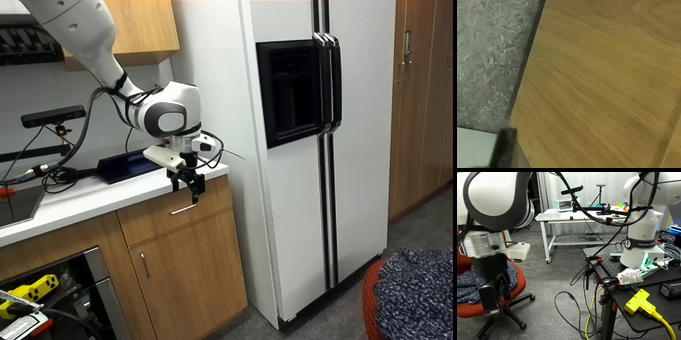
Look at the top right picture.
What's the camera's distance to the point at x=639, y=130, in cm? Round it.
The camera is 45 centimetres from the point at x=639, y=130.
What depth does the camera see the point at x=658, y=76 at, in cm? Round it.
It's 44 centimetres away.
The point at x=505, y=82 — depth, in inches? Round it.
The point at x=505, y=82 sits about 40 inches away.
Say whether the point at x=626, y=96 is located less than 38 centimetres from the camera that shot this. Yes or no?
no
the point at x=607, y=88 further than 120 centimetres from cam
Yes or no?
no
